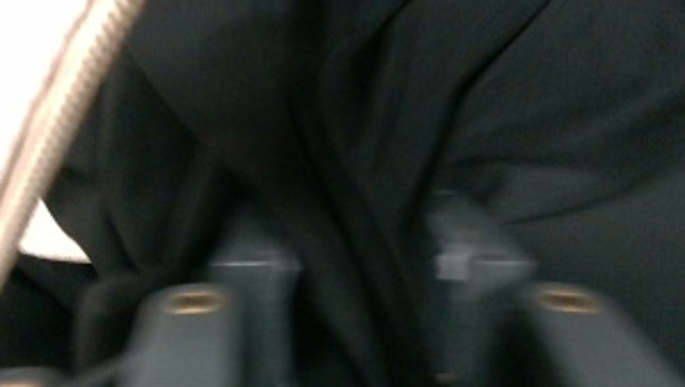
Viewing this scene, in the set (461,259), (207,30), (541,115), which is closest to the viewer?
(461,259)

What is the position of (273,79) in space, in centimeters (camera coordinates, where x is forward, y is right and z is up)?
(11.1, -1.6, 2.6)

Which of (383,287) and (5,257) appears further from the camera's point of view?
(5,257)

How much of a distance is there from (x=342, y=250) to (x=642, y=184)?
103 millimetres

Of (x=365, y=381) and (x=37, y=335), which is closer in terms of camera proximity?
(x=365, y=381)

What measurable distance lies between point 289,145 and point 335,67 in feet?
0.072

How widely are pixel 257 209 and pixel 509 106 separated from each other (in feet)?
0.265

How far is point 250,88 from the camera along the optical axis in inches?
4.32

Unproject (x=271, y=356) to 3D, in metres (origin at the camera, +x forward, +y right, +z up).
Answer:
(0.078, -0.011, -0.026)

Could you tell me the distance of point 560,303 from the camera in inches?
2.75

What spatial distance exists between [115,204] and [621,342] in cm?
10.5

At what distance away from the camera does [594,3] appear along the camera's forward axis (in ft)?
0.495

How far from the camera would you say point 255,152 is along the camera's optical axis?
10.8 centimetres

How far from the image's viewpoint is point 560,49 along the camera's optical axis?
5.71 inches

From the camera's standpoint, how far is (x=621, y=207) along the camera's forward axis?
14.8cm

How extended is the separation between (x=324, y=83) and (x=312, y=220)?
0.111ft

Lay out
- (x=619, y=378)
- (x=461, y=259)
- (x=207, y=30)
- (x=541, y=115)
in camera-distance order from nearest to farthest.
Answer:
(x=619, y=378), (x=461, y=259), (x=207, y=30), (x=541, y=115)

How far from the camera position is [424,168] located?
4.97 inches

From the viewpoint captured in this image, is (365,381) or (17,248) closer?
(365,381)

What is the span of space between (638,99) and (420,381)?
0.379 feet

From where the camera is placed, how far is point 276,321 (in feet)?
0.259

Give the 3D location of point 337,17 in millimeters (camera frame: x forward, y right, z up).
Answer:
(122, -1, 44)

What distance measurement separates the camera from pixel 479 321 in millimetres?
78
